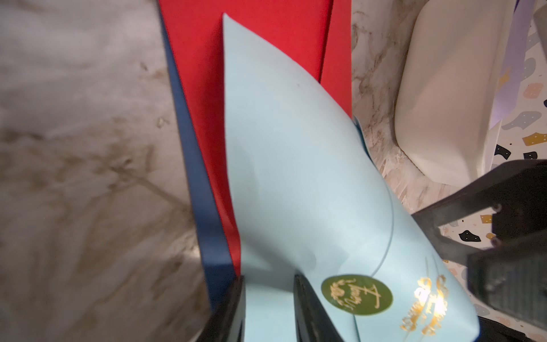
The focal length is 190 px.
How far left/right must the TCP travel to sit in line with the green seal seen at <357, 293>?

Roughly 40 millimetres right for the green seal seen at <357, 293>.

